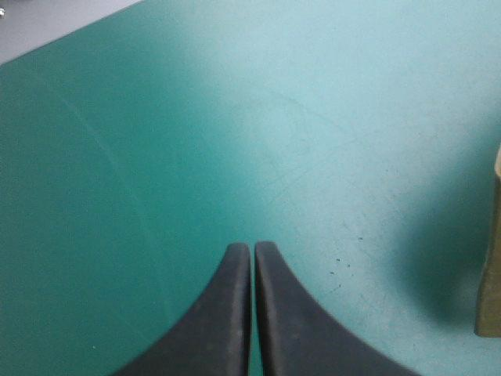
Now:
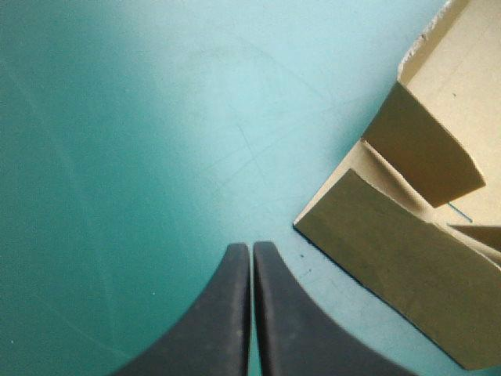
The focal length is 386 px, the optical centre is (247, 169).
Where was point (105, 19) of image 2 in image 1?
[164, 87]
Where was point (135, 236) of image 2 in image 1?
[188, 260]
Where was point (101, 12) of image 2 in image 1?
[161, 82]
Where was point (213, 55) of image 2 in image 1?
[249, 106]
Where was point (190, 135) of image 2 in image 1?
[231, 173]
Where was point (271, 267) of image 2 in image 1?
on the gripper
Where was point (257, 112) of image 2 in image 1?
[287, 149]
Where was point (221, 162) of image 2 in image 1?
[258, 194]
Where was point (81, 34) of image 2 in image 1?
[146, 101]
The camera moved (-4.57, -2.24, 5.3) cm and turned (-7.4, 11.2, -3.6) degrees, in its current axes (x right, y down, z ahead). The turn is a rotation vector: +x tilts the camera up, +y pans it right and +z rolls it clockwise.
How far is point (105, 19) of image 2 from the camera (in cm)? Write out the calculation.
In image 1: (164, 87)
Lens distortion: small
Without the rotation = (164, 87) rotated by (7.4, -11.2, 3.6) degrees = (83, 18)
Shift in x = 83 - 105 = -22 px
Pixels from centre = 83 - 247 = -164 px
Depth = (focal length · move right - pixels from centre · move ahead) / shift = (386 · (-4.57) - (-164) · 5.3) / (-22) = (-1764.02 - (-869.2)) / (-22) = -894.82 / (-22) = 40.7 cm
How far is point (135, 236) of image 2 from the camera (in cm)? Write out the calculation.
In image 1: (188, 260)
Lens distortion: small
Without the rotation = (188, 260) rotated by (7.4, -11.2, 3.6) degrees = (105, 205)
Shift in y = 205 - 236 = -31 px
Pixels from centre = 205 - 169 = 36 px
Depth = (focal length · move down - pixels from centre · move ahead) / shift = (386 · (-2.24) - 36 · 5.3) / (-31) = (-864.64 - 190.8) / (-31) = -1055.44 / (-31) = 34.0 cm
